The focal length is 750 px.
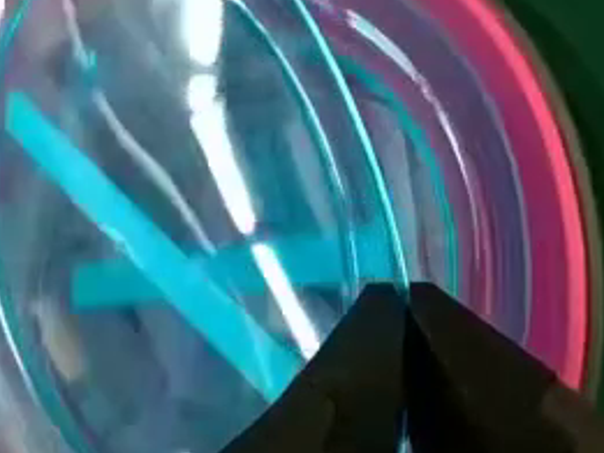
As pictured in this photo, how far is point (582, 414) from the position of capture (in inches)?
2.65

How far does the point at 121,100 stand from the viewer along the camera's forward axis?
0.431 ft

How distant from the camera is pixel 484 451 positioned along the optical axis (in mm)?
66

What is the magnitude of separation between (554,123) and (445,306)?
6.0cm

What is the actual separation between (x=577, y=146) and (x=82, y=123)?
0.092 m

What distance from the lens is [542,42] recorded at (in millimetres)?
148

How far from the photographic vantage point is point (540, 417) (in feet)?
0.218

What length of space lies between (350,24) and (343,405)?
115 millimetres

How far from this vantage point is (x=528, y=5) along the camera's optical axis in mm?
151

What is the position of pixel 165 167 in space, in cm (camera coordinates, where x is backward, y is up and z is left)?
(-13.0, 1.0, 2.3)

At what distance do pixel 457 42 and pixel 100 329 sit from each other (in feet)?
0.295

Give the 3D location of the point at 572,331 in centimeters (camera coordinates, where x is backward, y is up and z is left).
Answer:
(-13.4, -1.9, -4.9)

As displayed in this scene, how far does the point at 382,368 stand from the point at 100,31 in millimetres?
85

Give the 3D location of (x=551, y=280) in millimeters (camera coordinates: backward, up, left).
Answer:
(-137, -10, -46)

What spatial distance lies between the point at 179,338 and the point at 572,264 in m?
0.072

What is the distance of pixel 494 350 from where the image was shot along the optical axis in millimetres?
81

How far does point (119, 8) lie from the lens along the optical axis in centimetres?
13.0

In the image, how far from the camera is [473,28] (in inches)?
5.86
